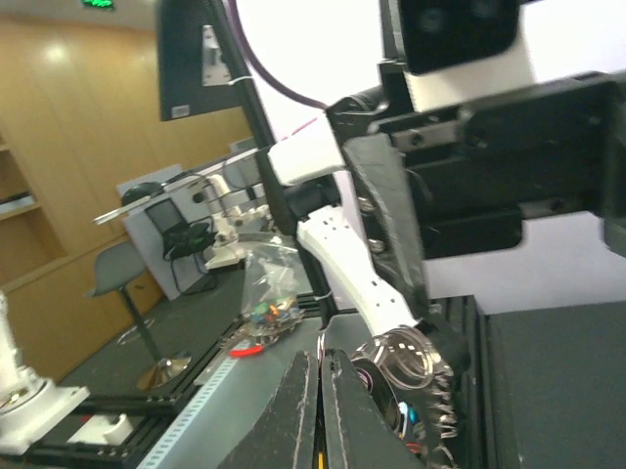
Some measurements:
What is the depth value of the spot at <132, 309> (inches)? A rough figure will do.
Around 100 inches.

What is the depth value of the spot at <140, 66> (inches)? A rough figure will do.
Around 148 inches.

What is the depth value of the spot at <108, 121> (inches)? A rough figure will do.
Around 137 inches.

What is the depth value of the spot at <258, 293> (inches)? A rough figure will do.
Around 36 inches.

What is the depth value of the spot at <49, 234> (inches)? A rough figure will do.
Around 122 inches.

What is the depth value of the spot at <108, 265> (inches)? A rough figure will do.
Around 94 inches.

